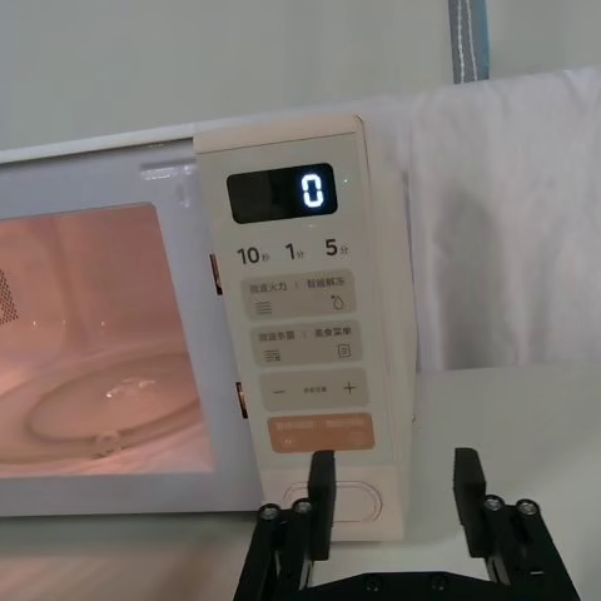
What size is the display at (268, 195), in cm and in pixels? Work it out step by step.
True span ≈ 5.1 cm
Edges: (230, 200), (334, 187)
Apparent span = √((334 - 230)² + (200 - 187)²) = 105 px
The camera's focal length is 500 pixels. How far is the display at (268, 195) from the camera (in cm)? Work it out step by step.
Distance from the camera = focal length × true span / apparent span = 500 × 5.1 / 105 = 24.3 cm
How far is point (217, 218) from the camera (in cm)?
24.1
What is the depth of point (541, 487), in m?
0.340
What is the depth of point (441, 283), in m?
0.598
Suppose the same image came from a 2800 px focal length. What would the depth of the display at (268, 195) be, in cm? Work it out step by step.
Distance from the camera = focal length × true span / apparent span = 2800 × 5.1 / 105 = 136.0 cm
